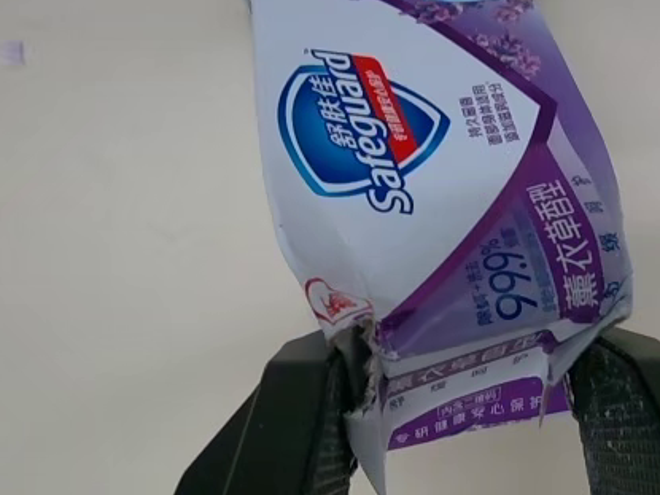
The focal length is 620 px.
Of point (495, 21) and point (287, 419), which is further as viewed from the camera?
point (495, 21)

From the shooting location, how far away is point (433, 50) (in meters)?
0.113

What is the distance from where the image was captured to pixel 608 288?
83mm

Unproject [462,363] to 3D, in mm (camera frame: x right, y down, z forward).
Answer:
(19, 17, 86)

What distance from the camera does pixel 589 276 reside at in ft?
0.274

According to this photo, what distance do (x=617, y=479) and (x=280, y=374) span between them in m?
0.048

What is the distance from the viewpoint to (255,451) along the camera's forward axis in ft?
0.221

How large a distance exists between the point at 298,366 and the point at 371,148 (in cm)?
3.6

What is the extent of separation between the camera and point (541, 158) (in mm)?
94

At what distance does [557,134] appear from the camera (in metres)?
0.098

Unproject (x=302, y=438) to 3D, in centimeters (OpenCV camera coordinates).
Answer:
(-0.3, 2.2, 6.9)

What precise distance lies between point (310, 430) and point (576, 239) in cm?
4.6

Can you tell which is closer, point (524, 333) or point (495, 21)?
point (524, 333)

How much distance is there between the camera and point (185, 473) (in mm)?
68

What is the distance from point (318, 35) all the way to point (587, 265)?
2.51 inches

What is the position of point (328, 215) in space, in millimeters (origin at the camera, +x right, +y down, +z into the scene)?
(0, -5, 92)

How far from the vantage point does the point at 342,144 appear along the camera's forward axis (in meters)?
0.099

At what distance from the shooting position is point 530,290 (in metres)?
0.084

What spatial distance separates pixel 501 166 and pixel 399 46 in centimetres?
3.4

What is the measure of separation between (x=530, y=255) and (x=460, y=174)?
1.7 centimetres
